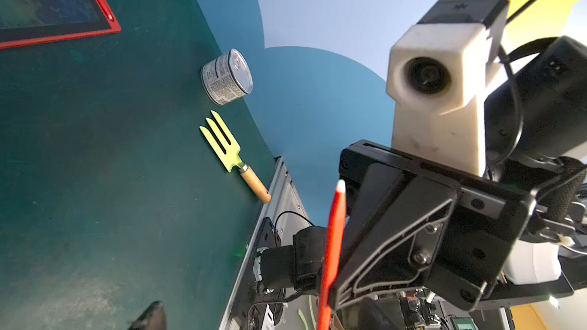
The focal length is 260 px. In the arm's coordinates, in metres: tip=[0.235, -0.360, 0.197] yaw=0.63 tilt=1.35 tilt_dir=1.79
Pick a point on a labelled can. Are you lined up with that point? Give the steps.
Labelled can: pixel (225, 73)
Where the gripper would land if lowered vertically: (19, 328)
Error right in the picture ~ 0.105 m
Error up in the picture ~ 0.329 m
Picture right, in the arm's axes = (cos(yaw), sin(yaw)) = (cos(0.63), sin(0.63)) = (0.808, 0.589)
Picture up, in the arm's axes = (-sin(yaw), cos(yaw)) = (-0.589, 0.808)
Move = error right * picture right + error up * picture up = 0.105 * (0.808, 0.589) + 0.329 * (-0.589, 0.808) = (-0.109, 0.328) m
New position = tip + move = (0.235, -0.360) + (-0.109, 0.328) = (0.126, -0.032) m
Length of the move = sqrt((-0.109)**2 + 0.328**2) = 0.346 m
Lined up (within 0.02 m)? 0.346 >= 0.02, so no
